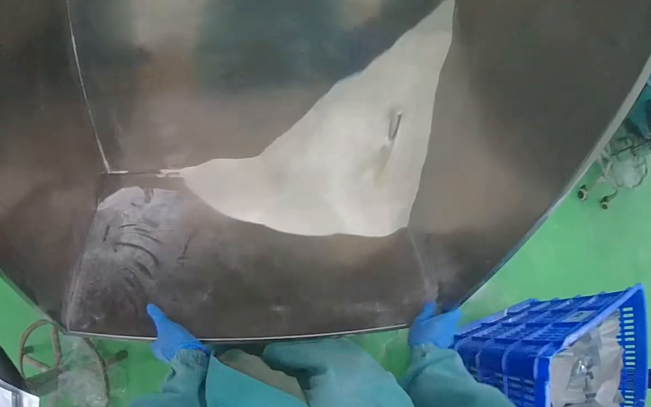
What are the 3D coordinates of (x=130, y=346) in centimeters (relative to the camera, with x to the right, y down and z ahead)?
(-47.4, 34.7, 67.5)

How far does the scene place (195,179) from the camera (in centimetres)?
74.8

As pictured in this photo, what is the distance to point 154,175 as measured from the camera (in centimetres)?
73.6

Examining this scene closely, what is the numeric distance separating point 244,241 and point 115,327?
306 mm

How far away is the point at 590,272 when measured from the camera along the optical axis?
1.218m

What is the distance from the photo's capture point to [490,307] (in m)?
1.064

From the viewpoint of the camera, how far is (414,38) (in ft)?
1.912

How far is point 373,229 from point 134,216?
20.45 inches

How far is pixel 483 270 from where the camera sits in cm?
53.5

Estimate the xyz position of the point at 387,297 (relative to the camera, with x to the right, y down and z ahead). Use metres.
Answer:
(0.118, 0.179, 0.627)

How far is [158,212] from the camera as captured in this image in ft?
2.167

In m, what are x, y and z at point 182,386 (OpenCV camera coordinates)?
(-0.197, 0.253, 0.390)

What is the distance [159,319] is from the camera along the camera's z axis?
0.509 m

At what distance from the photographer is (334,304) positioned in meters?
0.601

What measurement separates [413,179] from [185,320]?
0.523 m
